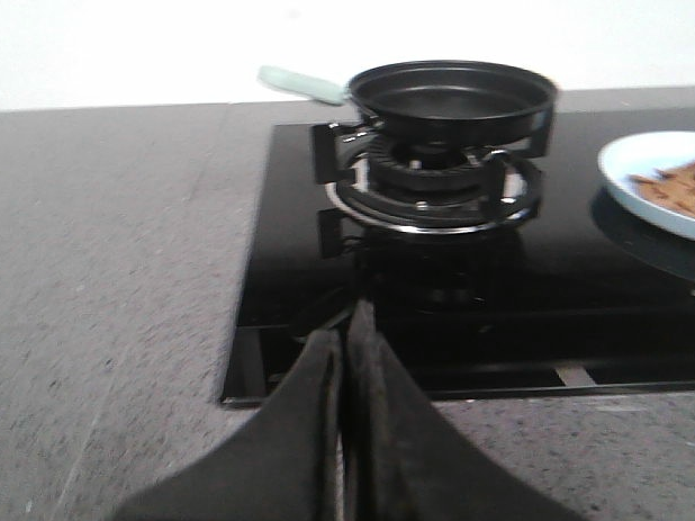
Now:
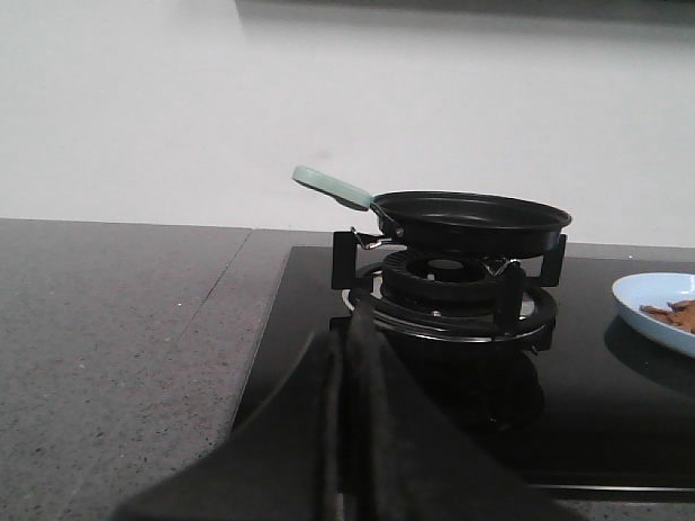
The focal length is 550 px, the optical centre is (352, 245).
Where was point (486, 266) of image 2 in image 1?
[470, 154]
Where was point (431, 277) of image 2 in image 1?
[415, 164]
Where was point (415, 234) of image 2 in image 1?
[396, 127]
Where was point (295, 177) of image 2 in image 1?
[262, 77]
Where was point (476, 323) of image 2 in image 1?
[461, 213]
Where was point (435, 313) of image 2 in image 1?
[420, 204]
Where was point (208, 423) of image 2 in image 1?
[208, 342]
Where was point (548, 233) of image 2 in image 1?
[533, 115]
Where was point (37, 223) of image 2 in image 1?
[7, 115]
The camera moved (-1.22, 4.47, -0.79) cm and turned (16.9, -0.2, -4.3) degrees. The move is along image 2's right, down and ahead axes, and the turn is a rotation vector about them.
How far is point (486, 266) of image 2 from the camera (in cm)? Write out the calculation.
Same point in image 1: (470, 154)
Lens distortion: small
Without the rotation = (470, 154) rotated by (-16.9, 0.2, 4.3) degrees = (472, 327)
Shift in y = 327 - 266 = 61 px
Pixels from centre = 327 - 245 = 82 px
Depth = (focal length × move down - pixels from centre × move ahead) / shift = (550 × 4.47 - 82 × (-0.79)) / 61 = (2458.5 - (-64.78)) / 61 = 2523.28 / 61 = 41.4 cm
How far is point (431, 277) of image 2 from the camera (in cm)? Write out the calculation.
Same point in image 1: (415, 164)
Lens distortion: small
Without the rotation = (415, 164) rotated by (-16.9, 0.2, 4.3) degrees = (417, 332)
Shift in y = 332 - 277 = 55 px
Pixels from centre = 332 - 245 = 87 px
Depth = (focal length × move down - pixels from centre × move ahead) / shift = (550 × 4.47 - 87 × (-0.79)) / 55 = (2458.5 - (-68.73)) / 55 = 2527.23 / 55 = 45.9 cm
